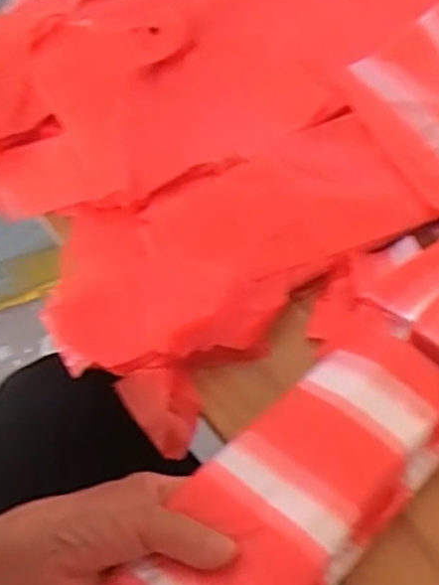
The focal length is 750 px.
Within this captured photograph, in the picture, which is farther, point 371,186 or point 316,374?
point 371,186

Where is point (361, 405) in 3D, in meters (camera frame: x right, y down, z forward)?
(0.085, 0.068, 0.448)

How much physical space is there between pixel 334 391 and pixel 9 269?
0.78 meters

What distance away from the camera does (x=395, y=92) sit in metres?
0.61

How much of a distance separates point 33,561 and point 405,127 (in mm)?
406

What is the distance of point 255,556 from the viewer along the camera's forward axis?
399mm

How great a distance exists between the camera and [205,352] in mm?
506

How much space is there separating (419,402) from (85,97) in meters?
0.40

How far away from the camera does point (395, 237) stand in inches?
21.38

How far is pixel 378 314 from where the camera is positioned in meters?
0.50

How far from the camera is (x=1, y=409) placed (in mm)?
554

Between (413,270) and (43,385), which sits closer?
(413,270)

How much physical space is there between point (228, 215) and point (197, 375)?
121mm

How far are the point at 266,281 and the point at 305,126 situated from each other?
15.4 centimetres

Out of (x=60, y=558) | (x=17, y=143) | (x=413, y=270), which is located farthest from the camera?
(x=17, y=143)

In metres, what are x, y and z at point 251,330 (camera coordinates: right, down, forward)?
(0.023, 0.025, 0.513)

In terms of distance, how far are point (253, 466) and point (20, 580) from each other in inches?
5.19

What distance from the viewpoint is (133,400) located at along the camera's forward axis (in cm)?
49.3

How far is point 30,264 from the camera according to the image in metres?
1.13

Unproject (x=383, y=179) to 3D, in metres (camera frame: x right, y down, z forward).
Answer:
(0.126, -0.087, 0.564)

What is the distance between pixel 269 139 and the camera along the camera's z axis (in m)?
0.59

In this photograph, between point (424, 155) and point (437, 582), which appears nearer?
point (437, 582)

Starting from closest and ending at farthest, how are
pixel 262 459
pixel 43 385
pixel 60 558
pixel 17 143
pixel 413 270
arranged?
pixel 60 558 < pixel 262 459 < pixel 413 270 < pixel 43 385 < pixel 17 143
